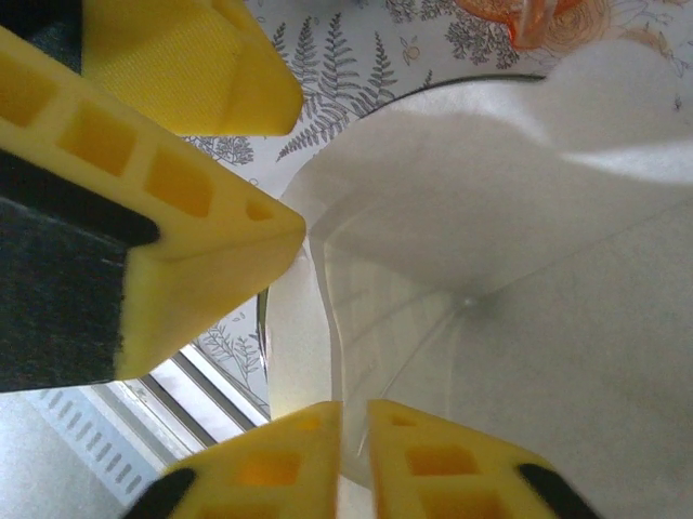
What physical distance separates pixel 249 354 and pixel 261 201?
230 mm

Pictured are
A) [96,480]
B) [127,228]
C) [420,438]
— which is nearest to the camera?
[127,228]

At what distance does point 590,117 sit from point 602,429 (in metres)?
0.07

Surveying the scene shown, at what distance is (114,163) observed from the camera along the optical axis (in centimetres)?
6.2

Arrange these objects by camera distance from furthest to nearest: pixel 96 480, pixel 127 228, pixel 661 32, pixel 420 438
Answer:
pixel 96 480, pixel 661 32, pixel 420 438, pixel 127 228

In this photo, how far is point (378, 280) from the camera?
0.12 m

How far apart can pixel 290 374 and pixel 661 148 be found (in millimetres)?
83

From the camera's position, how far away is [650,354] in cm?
9.5

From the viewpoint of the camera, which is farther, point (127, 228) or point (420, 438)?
point (420, 438)

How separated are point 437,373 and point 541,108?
8.2 cm

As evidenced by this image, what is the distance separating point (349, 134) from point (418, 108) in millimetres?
14

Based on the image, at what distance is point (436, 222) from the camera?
0.11 meters

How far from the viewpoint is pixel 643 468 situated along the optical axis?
87 mm

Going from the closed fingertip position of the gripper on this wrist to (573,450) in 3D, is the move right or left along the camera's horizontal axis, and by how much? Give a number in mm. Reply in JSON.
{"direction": "right", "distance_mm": 51}

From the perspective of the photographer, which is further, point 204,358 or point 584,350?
point 204,358

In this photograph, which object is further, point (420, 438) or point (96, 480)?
point (96, 480)

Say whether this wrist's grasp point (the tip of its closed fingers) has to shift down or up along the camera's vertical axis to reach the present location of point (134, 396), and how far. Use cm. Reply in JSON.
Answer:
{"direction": "down", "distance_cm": 6.4}

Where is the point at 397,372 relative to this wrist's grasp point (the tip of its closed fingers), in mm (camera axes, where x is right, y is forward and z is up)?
(13, 28, 3)

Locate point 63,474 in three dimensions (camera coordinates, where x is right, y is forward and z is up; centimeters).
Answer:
(-21.7, 31.7, -16.3)

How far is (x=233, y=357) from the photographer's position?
28.8cm

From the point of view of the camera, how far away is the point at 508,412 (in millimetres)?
112

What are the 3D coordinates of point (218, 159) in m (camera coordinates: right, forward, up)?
(-0.090, 0.289, 0.068)

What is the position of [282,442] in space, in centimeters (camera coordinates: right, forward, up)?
(-1.2, 7.2, -3.1)

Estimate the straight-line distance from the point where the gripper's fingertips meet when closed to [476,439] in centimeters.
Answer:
3.0

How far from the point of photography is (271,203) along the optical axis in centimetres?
7.6

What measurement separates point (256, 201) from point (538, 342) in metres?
0.09

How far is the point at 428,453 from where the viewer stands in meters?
0.07
